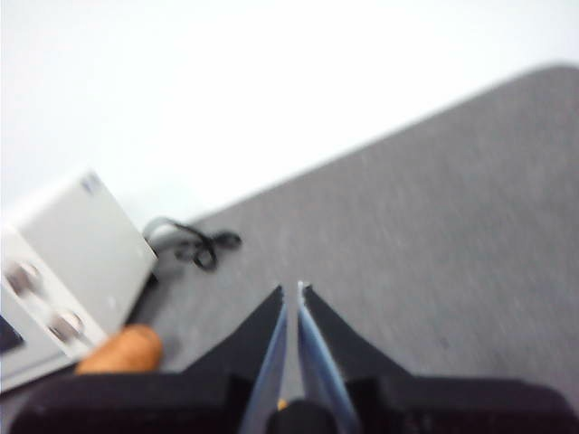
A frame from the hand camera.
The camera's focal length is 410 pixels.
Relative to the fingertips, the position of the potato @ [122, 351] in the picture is lower.
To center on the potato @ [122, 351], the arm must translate left.
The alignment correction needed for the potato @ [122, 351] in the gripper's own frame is 7.3 inches left and 8.7 inches down.
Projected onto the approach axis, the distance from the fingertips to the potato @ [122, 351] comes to 9.5 inches.
